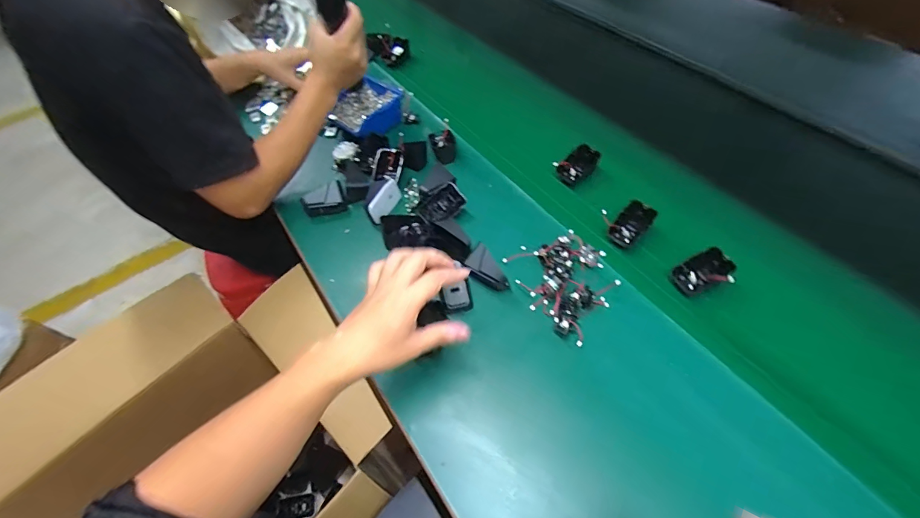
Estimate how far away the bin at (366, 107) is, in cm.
76.5
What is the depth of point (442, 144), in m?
0.716
